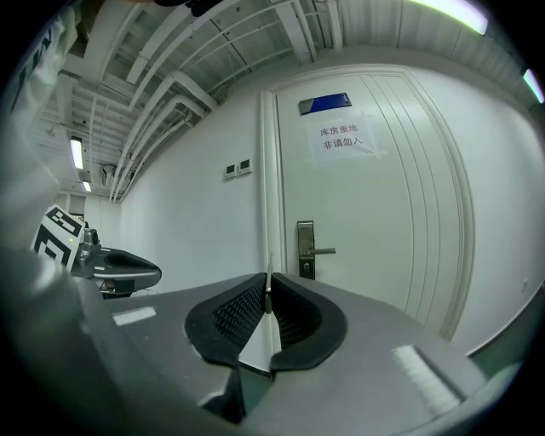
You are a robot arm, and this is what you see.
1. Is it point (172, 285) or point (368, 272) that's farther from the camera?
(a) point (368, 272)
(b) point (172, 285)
b
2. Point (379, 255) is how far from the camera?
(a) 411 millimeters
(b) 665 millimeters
a
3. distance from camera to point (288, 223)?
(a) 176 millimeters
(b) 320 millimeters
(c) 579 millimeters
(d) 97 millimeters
c
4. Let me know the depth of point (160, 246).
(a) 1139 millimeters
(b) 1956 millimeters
a
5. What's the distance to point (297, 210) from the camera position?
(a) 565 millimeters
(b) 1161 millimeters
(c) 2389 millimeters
a
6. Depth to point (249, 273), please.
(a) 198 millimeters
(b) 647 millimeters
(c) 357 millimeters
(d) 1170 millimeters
b
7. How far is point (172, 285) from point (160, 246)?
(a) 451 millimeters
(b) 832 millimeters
a
